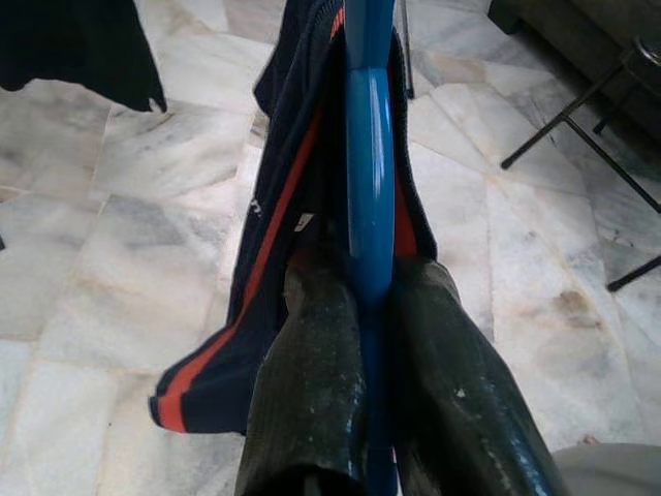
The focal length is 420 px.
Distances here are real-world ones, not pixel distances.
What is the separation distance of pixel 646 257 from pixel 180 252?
1.183 metres

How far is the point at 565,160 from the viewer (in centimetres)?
124.9

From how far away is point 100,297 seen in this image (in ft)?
2.612

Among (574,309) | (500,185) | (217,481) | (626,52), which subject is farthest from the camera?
(500,185)

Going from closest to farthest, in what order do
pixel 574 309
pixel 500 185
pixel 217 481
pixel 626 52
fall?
pixel 217 481, pixel 626 52, pixel 574 309, pixel 500 185

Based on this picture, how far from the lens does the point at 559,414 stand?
85.2cm

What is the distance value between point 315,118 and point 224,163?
946 mm

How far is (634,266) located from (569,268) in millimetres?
202

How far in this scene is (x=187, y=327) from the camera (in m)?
0.799

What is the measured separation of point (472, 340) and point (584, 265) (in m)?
1.174

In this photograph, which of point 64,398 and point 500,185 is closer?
point 64,398

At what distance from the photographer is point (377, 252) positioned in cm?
7.8

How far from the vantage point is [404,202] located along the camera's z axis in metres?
0.102

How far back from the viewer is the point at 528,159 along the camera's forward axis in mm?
1221

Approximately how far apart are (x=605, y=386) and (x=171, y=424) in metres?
0.999

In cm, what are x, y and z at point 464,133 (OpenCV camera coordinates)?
(37.8, -33.2, 122.3)

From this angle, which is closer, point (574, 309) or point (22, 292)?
point (22, 292)

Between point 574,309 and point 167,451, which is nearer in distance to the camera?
point 167,451

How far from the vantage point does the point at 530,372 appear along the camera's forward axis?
0.886m

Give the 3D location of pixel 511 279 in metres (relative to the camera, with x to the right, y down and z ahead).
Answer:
(0.422, 0.078, 0.997)

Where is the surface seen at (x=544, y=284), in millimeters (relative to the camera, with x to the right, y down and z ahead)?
(508, 92, 1009)

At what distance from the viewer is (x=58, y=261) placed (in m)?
0.815

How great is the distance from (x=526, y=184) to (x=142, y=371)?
3.468 ft
